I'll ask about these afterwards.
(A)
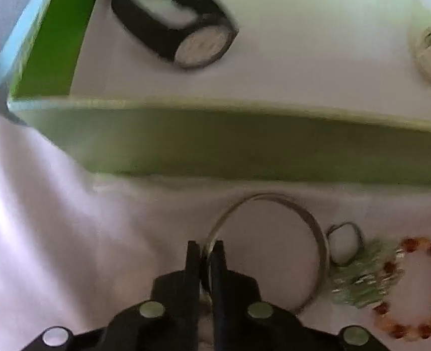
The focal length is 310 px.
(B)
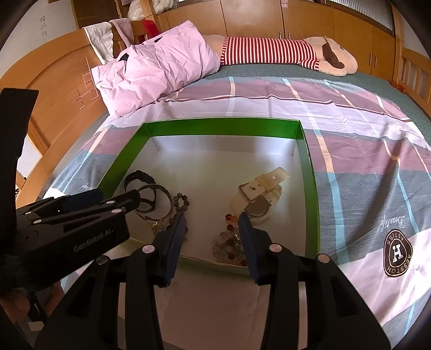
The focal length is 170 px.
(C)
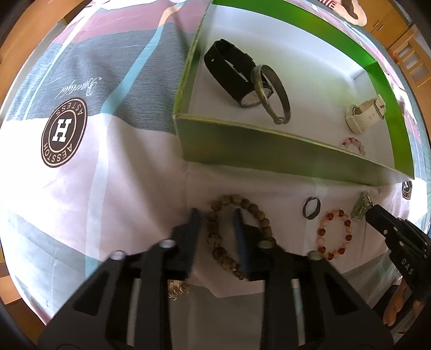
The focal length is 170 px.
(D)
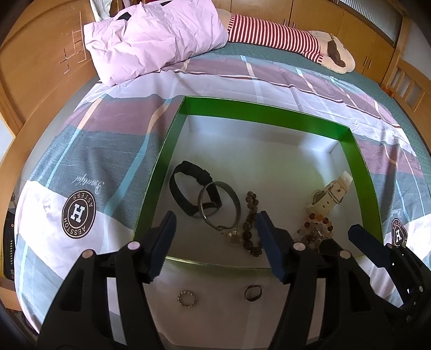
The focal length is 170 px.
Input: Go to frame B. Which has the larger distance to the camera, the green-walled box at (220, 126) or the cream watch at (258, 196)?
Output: Farther: the green-walled box
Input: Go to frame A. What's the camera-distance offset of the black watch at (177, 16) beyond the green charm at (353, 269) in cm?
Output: Close to 3.3 centimetres.
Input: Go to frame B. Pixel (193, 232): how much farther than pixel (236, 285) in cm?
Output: The gap is 5.6 centimetres.
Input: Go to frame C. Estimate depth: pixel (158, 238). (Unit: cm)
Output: Roughly 11.8 centimetres from the viewpoint.
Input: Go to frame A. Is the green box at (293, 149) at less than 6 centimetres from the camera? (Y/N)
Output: N.
